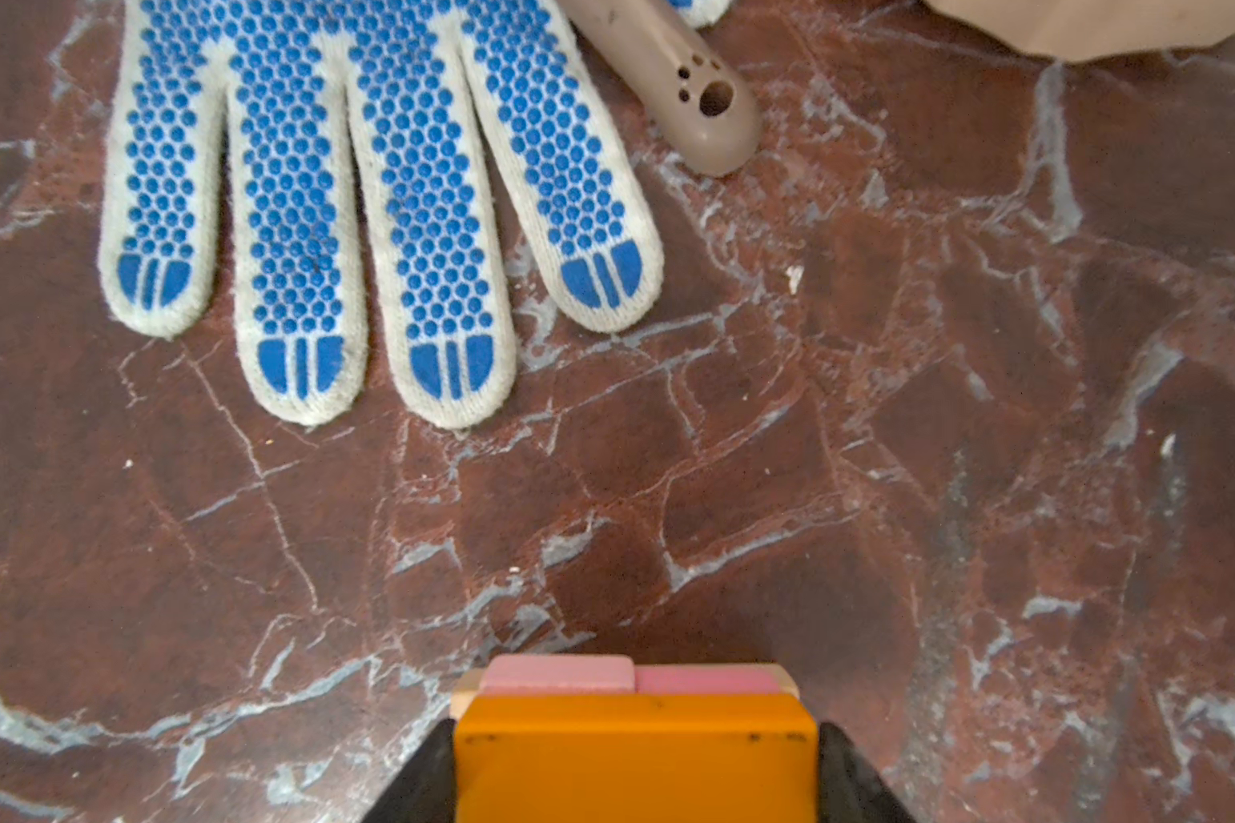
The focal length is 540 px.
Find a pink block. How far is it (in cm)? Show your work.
Position in the image: (518, 675)
Edge pixels: (483, 675), (634, 675)
Size in pixels = 634 - 483 = 151 px
True size ~ 2.9 cm
Distance = focal length * true size / size in pixels = 540 * 2.9 / 151 = 10.4 cm
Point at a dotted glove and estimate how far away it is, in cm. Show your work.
Position in the image: (347, 58)
Edge pixels: (106, 190), (640, 190)
Size in pixels = 640 - 106 = 534 px
True size ~ 12.5 cm
Distance = focal length * true size / size in pixels = 540 * 12.5 / 534 = 12.6 cm
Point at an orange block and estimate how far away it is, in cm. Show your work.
Position in the image: (630, 801)
Edge pixels: (457, 803), (816, 803)
Size in pixels = 816 - 457 = 359 px
True size ~ 5.7 cm
Distance = focal length * true size / size in pixels = 540 * 5.7 / 359 = 8.6 cm
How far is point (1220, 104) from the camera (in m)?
0.14
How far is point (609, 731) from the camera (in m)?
0.09
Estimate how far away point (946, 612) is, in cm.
13.3
